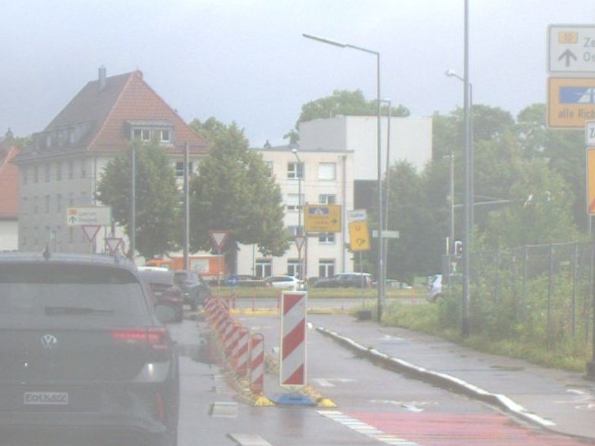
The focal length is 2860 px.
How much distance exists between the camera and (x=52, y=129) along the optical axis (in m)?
18.0

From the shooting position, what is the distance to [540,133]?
40.4 metres

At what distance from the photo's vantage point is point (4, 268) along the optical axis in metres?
18.0

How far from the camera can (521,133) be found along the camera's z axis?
40.4m

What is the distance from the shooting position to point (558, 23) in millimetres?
40205
